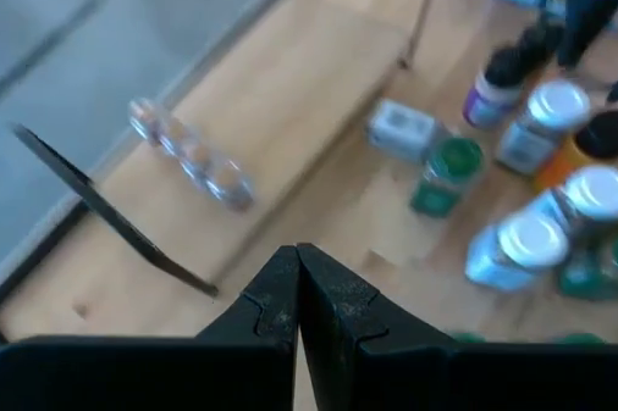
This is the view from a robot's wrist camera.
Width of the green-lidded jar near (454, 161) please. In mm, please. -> 42 millimetres.
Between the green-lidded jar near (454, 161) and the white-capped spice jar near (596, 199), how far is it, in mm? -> 113 millimetres.
